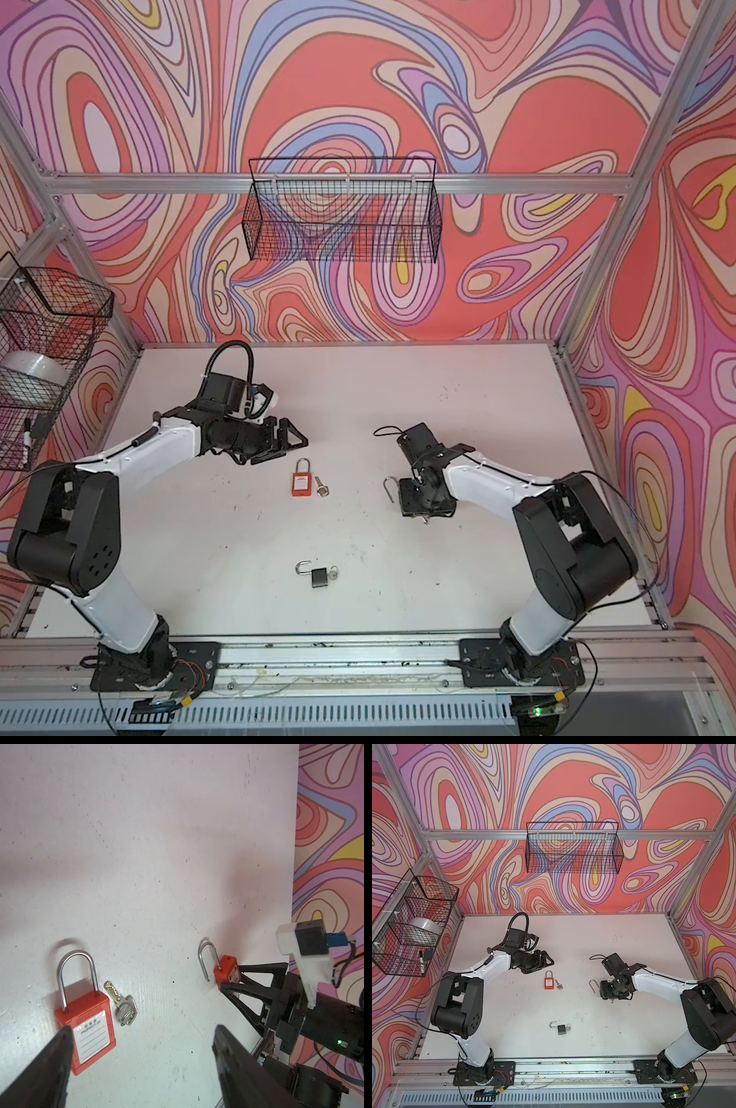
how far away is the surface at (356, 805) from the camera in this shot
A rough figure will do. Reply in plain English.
Roughly 588 mm.
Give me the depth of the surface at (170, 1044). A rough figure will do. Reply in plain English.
That's 264 mm.
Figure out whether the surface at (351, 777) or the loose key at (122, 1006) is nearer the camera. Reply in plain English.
Closer: the loose key at (122, 1006)
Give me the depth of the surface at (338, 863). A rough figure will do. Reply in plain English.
Somewhere near 631 mm.
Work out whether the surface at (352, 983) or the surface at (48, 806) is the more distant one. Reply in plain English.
The more distant is the surface at (352, 983).
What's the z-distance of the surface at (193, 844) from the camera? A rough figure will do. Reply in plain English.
I'd estimate 262 mm.
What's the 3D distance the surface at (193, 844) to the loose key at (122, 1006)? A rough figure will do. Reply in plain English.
The distance is about 196 mm.
